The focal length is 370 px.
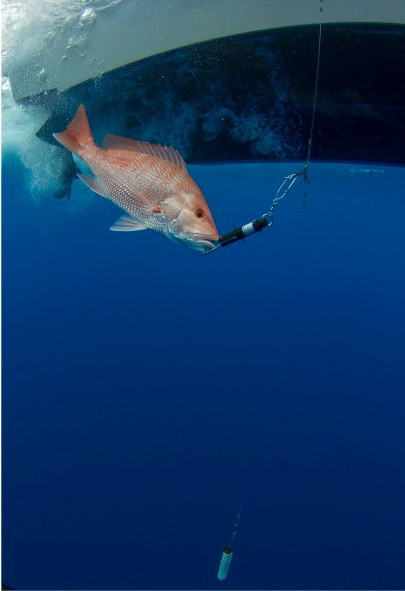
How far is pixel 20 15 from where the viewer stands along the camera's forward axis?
5.57m

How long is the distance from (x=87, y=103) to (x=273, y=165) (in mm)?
7097

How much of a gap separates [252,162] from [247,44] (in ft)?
10.2

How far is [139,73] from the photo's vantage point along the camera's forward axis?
484cm

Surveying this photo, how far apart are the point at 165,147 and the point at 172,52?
2.83m

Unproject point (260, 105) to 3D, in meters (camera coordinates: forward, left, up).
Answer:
(5.19, -0.81, 2.66)

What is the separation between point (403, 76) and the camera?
4.41 m

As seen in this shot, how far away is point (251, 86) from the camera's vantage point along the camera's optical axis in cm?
492

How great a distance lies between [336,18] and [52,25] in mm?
3993

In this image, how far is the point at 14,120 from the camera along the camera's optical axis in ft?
26.5

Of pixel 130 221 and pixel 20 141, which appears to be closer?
pixel 130 221

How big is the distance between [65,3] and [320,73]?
362 cm

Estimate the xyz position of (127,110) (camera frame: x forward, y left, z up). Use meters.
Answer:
(5.72, 1.16, 2.86)

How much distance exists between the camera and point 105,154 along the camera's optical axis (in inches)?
102

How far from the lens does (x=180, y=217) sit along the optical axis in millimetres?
2180

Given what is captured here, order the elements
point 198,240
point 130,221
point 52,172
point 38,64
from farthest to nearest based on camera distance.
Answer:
point 52,172
point 38,64
point 130,221
point 198,240

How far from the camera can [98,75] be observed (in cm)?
501

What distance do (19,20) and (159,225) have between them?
560 cm

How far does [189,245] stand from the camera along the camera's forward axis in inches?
88.7

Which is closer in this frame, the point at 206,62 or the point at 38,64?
the point at 206,62

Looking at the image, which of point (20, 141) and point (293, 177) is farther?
point (20, 141)

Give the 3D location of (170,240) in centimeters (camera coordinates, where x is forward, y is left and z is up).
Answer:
(233, 20, 35)

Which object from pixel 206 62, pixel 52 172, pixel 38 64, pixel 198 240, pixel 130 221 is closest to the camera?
pixel 198 240
